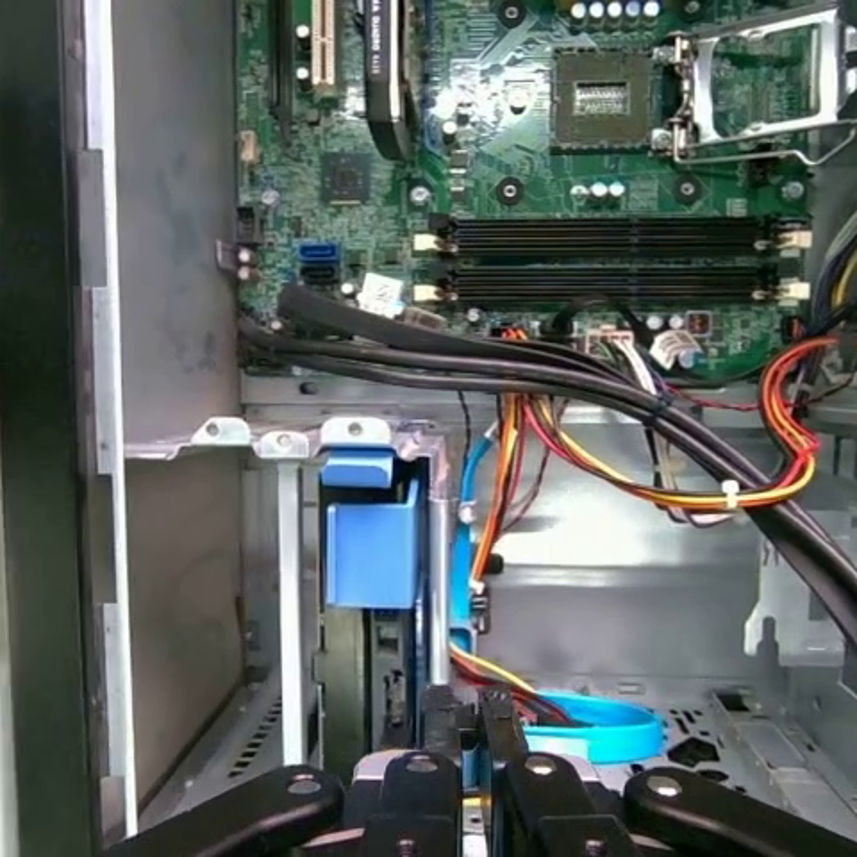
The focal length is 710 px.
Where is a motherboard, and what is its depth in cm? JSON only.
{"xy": [457, 165], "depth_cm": 30.4}
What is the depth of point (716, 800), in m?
0.103
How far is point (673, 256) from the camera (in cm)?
29.9
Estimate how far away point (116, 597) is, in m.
0.173
